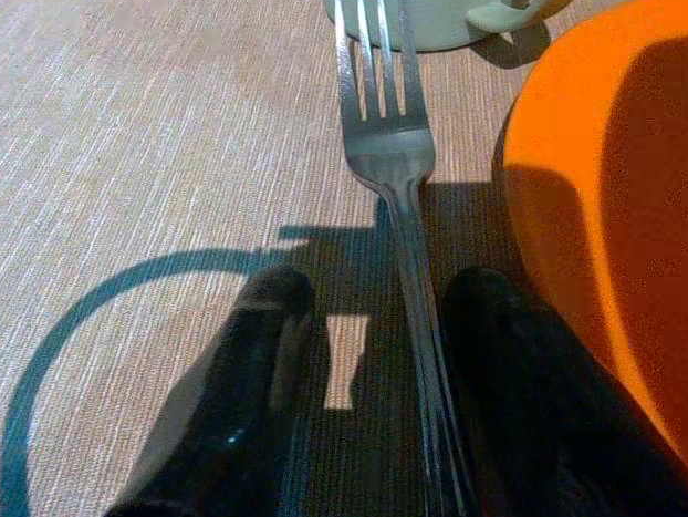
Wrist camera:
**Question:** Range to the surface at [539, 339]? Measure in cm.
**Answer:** Depth: 7.3 centimetres.

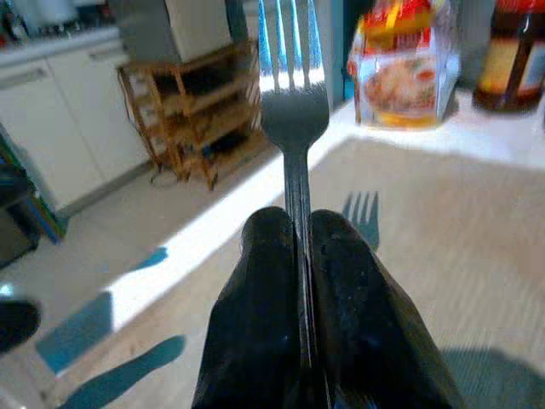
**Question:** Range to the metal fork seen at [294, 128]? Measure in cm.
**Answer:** Depth: 11.8 centimetres.

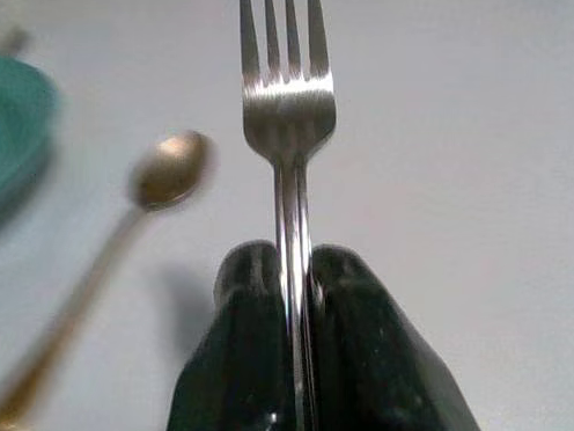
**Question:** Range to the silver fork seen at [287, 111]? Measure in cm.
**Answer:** Depth: 11.8 centimetres.

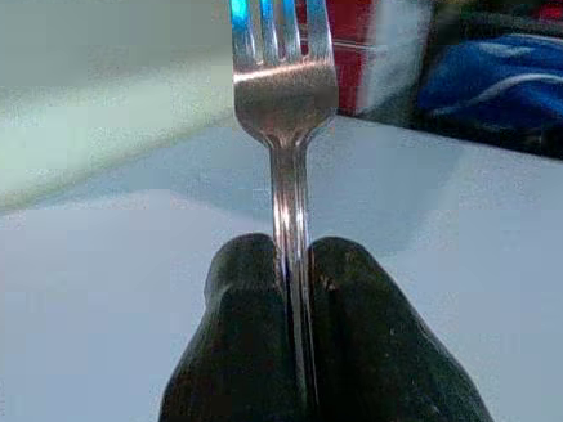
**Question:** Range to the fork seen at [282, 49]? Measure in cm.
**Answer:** Depth: 11.8 centimetres.

